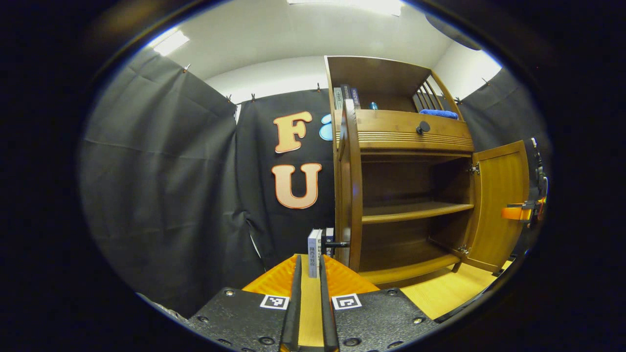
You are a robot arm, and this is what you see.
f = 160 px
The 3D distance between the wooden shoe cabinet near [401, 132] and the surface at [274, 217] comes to 93.9 cm.
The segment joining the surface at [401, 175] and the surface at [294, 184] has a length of 62.8 cm.
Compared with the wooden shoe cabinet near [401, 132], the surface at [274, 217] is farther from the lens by 61.7 cm.
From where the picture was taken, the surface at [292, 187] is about 98.1 cm away.
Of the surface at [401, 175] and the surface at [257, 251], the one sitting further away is the surface at [257, 251].
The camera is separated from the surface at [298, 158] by 97.9 cm.
